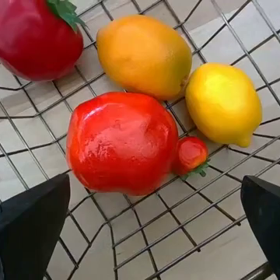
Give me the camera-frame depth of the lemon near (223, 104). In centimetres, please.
It's about 17.8 cm away.
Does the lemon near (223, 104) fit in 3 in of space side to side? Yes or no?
Yes.
